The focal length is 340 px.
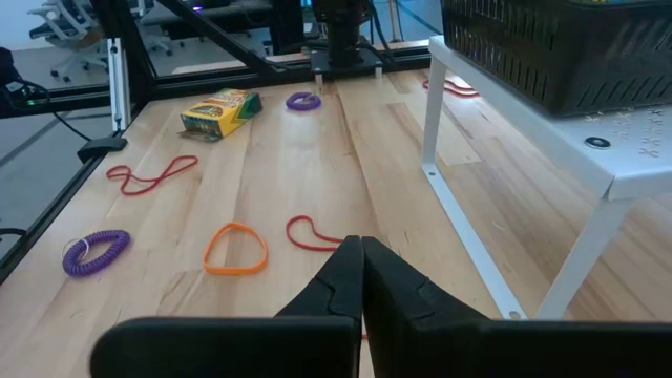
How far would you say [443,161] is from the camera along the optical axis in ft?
1.264

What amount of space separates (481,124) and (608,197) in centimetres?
33.5

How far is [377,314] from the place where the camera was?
79mm

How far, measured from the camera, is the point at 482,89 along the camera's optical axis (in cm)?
21.6

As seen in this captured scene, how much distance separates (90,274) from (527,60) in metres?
0.359

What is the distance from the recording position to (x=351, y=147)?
16.68 inches

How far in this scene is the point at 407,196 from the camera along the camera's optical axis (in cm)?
34.2

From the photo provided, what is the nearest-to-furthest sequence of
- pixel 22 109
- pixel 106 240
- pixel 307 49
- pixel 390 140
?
pixel 106 240 < pixel 390 140 < pixel 22 109 < pixel 307 49

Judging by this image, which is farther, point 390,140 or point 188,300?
point 390,140

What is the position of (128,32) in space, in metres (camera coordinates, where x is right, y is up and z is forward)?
(-0.326, 0.256, 0.538)

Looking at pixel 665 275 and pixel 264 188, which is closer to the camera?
pixel 665 275

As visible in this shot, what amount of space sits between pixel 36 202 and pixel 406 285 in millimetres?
470

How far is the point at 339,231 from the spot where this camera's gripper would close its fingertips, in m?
0.202

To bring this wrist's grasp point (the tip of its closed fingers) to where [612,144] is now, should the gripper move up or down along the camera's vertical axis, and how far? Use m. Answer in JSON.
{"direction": "up", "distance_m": 0.039}

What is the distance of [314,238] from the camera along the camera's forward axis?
12.02 inches

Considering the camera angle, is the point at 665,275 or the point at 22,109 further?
the point at 22,109

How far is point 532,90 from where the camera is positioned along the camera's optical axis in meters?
0.171

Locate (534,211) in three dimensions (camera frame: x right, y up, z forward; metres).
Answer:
(0.186, -0.018, 0.310)

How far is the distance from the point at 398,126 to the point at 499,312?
0.283m

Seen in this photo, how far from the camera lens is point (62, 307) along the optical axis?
268mm

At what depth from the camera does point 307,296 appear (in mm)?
67

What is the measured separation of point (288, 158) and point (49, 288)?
0.847ft

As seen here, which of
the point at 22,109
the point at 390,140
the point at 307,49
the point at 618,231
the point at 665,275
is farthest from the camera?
the point at 307,49

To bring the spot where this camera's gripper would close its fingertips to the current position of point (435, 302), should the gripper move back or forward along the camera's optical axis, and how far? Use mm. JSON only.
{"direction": "back", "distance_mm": 45}

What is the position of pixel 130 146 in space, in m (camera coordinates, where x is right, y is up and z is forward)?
(-0.283, 0.064, 0.473)

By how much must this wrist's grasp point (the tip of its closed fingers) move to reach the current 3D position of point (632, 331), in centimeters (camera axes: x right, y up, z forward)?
(2.0, 0.4, -7.5)

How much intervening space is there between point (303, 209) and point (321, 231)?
3.7cm
